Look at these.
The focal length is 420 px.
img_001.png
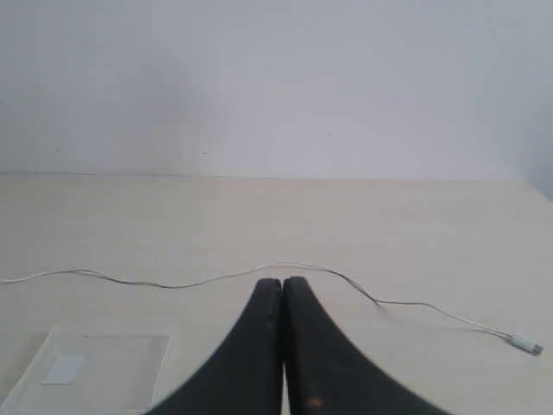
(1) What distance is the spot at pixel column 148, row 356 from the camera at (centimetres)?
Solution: 37.4cm, roughly.
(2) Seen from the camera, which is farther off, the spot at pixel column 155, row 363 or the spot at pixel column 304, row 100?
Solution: The spot at pixel column 304, row 100.
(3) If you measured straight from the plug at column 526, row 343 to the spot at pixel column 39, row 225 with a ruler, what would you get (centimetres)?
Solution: That's roughly 58.3cm.
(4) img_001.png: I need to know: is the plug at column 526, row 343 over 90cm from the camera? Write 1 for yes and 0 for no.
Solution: 0
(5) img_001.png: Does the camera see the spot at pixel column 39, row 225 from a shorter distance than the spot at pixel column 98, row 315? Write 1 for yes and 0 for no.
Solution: 0
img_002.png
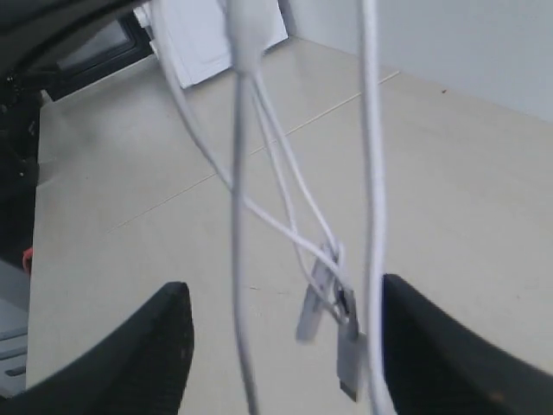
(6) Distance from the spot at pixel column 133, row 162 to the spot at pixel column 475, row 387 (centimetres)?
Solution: Straight line: 83.7cm.
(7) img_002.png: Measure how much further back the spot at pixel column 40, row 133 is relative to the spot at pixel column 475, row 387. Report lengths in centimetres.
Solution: Something like 109.2cm.
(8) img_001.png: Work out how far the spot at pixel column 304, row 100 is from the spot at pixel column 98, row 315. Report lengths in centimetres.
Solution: approx 42.3cm
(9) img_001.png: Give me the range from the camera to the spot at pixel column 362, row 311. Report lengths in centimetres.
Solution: 43.1cm or so.
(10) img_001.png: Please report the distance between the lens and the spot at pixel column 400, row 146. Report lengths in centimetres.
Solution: That's 70.0cm.
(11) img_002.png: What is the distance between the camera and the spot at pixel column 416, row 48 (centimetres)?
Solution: 70.4cm from the camera.
